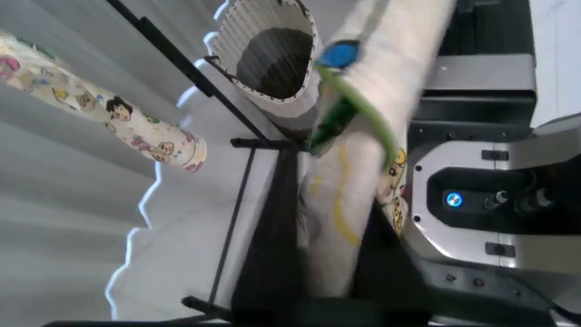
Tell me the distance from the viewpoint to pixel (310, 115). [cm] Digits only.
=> 102.7
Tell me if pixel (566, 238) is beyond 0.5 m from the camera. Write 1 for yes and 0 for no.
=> 0
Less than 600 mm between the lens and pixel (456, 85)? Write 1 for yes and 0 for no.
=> 1
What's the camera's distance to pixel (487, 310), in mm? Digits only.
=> 295
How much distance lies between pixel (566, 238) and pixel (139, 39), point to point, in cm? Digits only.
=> 156.0
